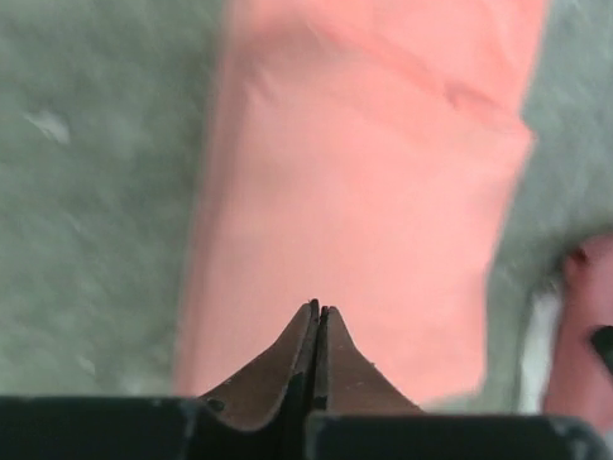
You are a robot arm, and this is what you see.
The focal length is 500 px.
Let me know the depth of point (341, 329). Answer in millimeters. 122 mm
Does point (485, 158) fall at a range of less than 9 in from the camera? no
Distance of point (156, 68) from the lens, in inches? 8 in
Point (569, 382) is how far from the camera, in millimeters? 441 mm
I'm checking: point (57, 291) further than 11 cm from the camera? yes
